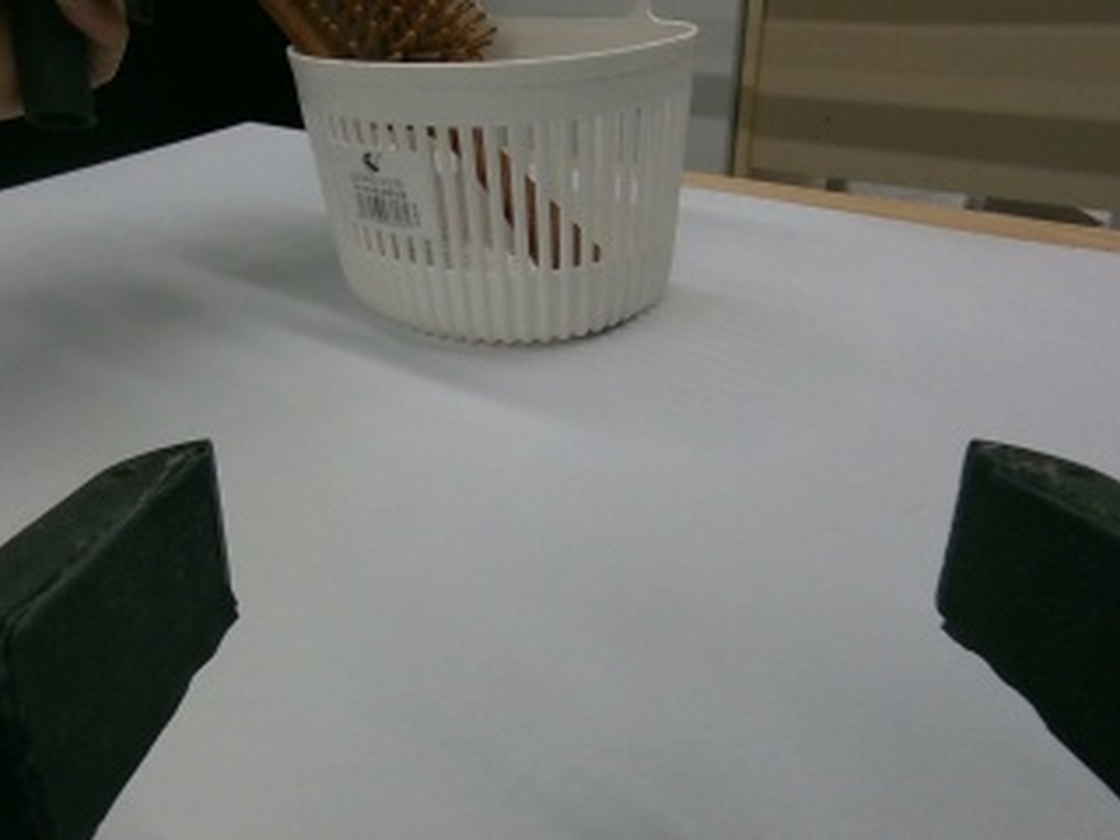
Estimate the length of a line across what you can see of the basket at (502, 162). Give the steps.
Physical size ≈ 13.5 cm
Edges: (331, 209), (681, 157)
Size in the image = √((681 − 331)² + (209 − 157)²) = 354 px
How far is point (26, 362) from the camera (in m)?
0.309
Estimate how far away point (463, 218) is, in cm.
26.4
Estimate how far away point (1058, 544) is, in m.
0.077
